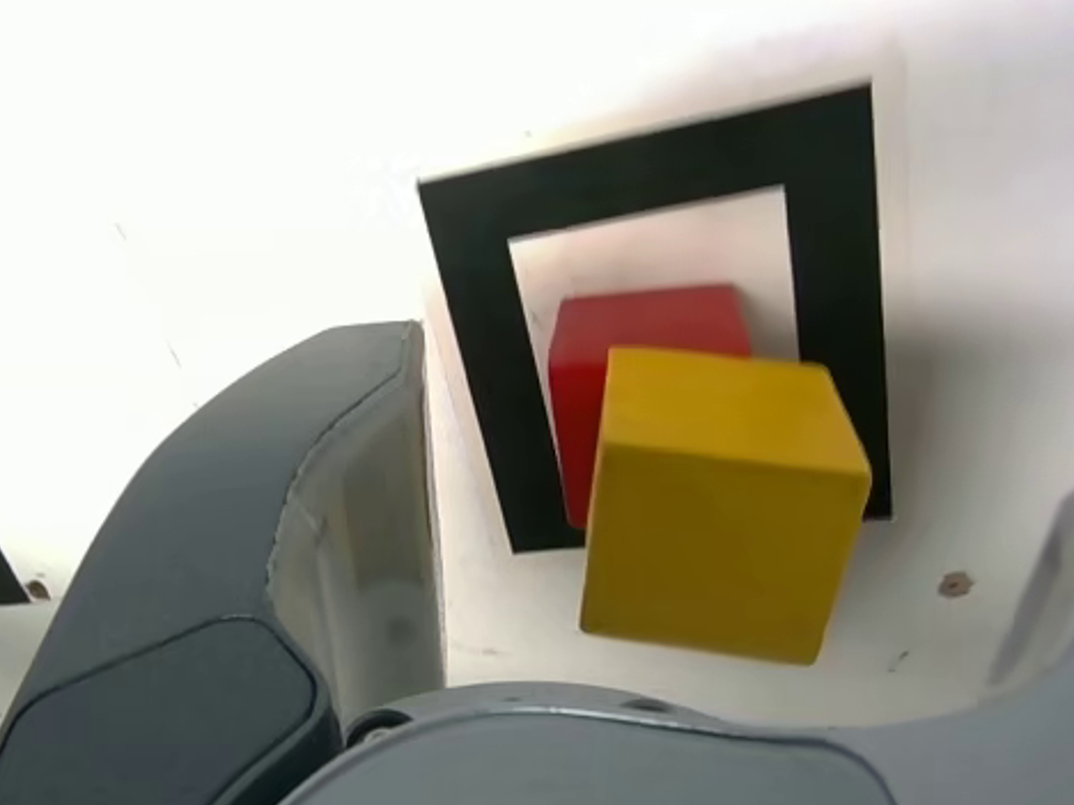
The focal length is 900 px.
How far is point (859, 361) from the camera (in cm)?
20.6
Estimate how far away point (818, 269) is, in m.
0.199
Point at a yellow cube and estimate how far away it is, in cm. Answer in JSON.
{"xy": [733, 469], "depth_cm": 14.1}
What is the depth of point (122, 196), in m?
0.227
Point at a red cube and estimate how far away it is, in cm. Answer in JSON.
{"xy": [691, 319], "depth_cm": 19.0}
